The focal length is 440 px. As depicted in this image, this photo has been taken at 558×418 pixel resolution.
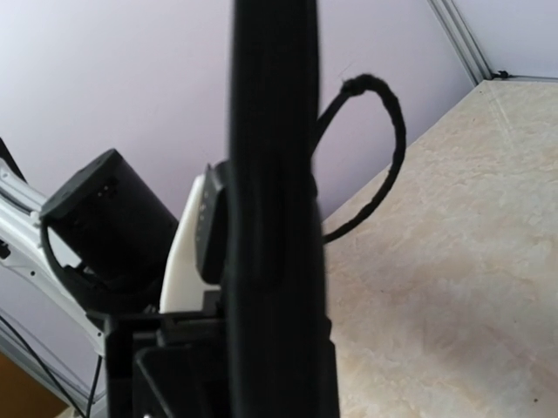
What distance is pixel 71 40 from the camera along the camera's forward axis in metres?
0.641

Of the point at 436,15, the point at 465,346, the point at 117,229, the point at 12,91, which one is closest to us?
the point at 117,229

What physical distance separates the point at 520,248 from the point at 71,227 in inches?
17.44

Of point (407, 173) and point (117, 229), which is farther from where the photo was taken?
point (407, 173)

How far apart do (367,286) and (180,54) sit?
0.465 meters

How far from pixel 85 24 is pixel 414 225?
1.923 feet

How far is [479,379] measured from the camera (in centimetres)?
36.8

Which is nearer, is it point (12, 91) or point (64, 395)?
point (12, 91)

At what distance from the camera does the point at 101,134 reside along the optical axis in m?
0.692

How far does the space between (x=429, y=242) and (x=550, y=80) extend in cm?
37.8

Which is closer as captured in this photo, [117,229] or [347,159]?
[117,229]

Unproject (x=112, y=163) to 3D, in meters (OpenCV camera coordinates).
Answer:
(-0.083, -0.023, 0.219)

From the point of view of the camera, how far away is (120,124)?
2.287ft

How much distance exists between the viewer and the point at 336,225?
74.8 cm

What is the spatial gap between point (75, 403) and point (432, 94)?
35.99 inches

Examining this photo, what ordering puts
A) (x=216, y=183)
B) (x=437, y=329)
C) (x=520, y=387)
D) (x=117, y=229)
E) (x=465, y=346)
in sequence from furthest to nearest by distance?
(x=437, y=329), (x=465, y=346), (x=520, y=387), (x=117, y=229), (x=216, y=183)

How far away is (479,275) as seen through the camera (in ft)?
1.515

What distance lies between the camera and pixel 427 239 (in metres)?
0.567

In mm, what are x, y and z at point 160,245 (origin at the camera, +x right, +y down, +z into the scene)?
(-61, 19, 232)

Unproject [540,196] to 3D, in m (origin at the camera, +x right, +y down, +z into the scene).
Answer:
(0.319, -0.015, 0.485)

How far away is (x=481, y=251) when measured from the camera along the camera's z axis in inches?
19.18

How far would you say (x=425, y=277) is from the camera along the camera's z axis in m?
0.517

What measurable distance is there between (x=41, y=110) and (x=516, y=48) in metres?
0.821
